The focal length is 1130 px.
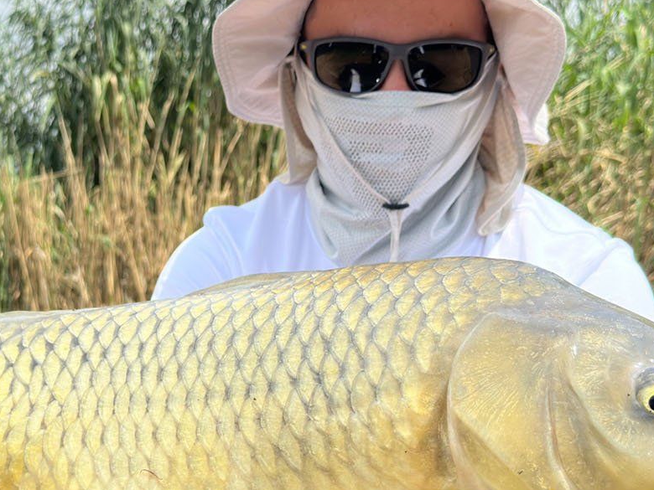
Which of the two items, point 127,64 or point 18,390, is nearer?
point 18,390

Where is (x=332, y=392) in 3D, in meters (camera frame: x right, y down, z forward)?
(0.00, 0.12, 0.94)

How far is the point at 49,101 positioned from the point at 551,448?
15.6ft

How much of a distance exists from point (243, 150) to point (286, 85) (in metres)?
2.69

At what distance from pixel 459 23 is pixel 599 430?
2.99 feet

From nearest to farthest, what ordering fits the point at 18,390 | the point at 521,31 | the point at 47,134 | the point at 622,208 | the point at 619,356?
the point at 619,356 → the point at 18,390 → the point at 521,31 → the point at 622,208 → the point at 47,134

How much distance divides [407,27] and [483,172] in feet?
0.82

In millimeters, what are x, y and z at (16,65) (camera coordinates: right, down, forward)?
(-1502, -873, 5393)

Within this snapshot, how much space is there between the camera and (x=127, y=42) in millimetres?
4917

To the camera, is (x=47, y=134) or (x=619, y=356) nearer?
(x=619, y=356)

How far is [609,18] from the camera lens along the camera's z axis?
4785 mm

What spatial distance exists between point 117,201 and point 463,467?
3.51m

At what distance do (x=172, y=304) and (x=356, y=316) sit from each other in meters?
0.19

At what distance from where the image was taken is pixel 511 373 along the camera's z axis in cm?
89

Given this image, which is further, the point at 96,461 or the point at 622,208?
the point at 622,208

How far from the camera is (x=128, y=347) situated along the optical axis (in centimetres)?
102

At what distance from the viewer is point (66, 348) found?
105cm

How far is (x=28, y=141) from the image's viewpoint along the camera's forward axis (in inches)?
216

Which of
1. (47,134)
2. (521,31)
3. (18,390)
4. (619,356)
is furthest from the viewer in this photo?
(47,134)

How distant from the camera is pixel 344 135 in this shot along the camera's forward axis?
161 cm

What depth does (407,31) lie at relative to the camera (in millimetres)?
1629

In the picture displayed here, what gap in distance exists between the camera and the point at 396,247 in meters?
1.62

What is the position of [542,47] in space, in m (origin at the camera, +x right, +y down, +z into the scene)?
(0.30, -0.28, 1.66)
